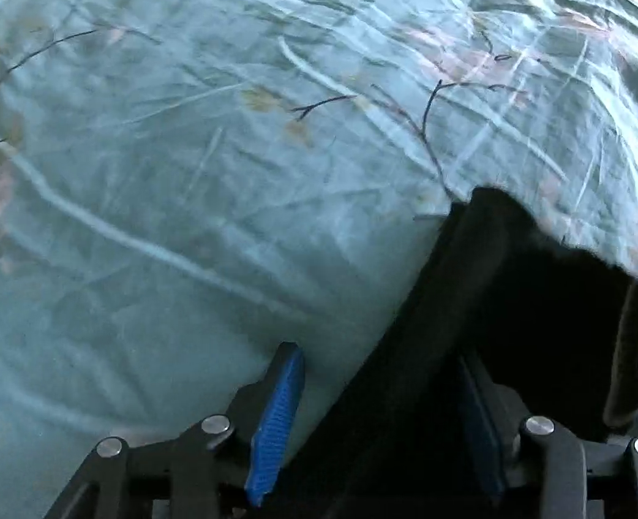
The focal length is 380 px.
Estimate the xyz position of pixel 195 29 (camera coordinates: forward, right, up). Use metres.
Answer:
(0.155, -0.065, 0.111)

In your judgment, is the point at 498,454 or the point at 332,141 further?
the point at 332,141

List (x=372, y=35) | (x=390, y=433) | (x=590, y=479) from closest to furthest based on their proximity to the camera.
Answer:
(x=590, y=479), (x=390, y=433), (x=372, y=35)

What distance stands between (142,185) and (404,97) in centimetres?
11.6

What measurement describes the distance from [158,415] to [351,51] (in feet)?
0.560

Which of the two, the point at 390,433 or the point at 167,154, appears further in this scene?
the point at 167,154

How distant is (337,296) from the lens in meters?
0.130

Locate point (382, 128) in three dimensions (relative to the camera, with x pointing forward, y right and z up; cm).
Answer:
(14.7, 2.5, 5.4)

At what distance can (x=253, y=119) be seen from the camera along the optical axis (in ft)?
0.475

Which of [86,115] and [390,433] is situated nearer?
[390,433]

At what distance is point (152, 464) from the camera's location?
71 millimetres

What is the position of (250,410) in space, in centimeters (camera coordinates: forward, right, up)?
(8.6, -1.7, -3.6)

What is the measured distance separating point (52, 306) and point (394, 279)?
0.441 ft

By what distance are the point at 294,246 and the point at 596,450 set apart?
0.367 ft

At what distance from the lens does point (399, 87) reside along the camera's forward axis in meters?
0.154

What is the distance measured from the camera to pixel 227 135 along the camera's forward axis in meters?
0.143

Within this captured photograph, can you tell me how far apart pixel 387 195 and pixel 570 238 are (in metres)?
0.085

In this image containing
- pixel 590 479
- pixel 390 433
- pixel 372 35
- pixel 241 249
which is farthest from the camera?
pixel 372 35

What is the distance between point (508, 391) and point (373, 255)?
0.221 feet

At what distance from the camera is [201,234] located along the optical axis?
13.3 centimetres

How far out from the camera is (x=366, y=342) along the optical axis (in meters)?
0.126

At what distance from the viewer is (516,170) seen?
0.147m

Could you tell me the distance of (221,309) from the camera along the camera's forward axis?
0.127 m
